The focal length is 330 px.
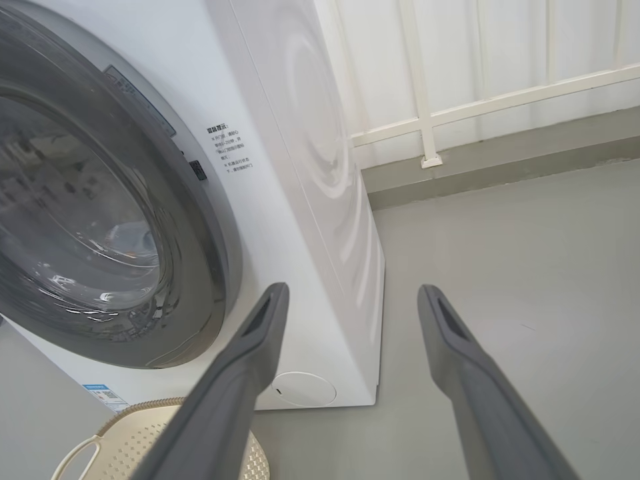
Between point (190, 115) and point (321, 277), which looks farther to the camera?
point (321, 277)

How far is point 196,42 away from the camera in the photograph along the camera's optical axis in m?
0.273

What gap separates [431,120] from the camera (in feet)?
3.308

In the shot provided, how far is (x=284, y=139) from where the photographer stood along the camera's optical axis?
0.353 m

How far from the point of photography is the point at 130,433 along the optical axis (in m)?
0.552

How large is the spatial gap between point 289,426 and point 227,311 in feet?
0.912

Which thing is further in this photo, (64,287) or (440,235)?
(440,235)

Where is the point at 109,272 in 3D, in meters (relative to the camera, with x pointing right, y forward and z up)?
(-0.325, 0.523, -0.050)

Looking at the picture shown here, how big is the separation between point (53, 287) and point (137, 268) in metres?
0.110

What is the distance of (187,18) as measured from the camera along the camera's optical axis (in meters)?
0.264

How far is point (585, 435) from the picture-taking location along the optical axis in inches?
14.31

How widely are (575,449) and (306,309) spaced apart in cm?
36.2

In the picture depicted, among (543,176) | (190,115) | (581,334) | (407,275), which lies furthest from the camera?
(543,176)

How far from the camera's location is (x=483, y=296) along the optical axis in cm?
61.5

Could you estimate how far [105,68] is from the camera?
0.277 metres

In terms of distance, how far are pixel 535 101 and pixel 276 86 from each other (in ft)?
3.329

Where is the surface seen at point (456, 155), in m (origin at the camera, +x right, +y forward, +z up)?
(0.460, 1.065, 0.285)

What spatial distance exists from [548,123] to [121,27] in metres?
1.194

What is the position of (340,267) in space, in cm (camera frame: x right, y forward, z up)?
(2.9, 44.8, -3.7)

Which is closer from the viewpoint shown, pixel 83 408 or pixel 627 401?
pixel 627 401

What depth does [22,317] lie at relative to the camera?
19.01 inches

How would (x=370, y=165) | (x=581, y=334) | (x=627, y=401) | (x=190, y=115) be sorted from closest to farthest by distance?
(x=190, y=115), (x=627, y=401), (x=581, y=334), (x=370, y=165)

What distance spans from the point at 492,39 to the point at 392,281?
787 mm
